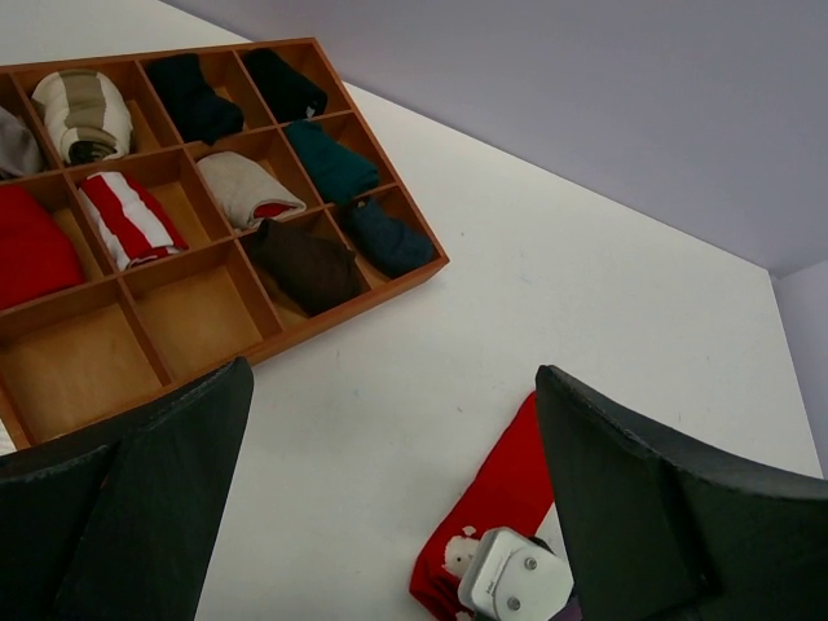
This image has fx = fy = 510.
Query: How far are the fingers' ends from the red sock at (510, 490)?
Result: 358 millimetres
